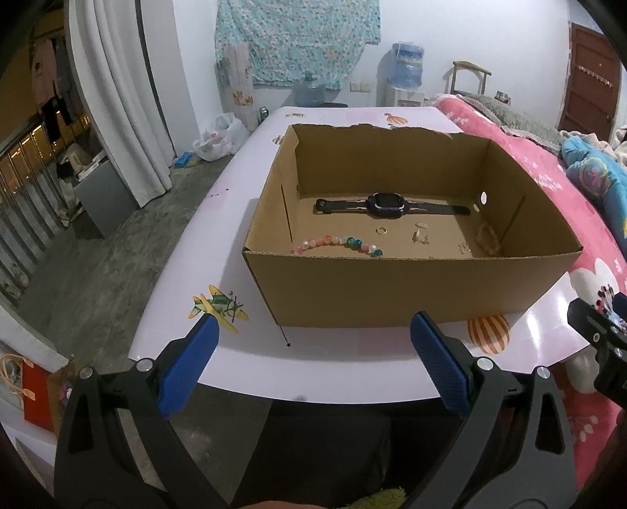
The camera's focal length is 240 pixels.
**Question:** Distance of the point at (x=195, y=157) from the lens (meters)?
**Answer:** Roughly 1.512 metres.

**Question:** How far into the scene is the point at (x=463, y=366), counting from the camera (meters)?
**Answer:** The point at (x=463, y=366) sits about 0.063 metres away.

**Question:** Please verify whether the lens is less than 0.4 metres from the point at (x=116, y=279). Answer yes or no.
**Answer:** no

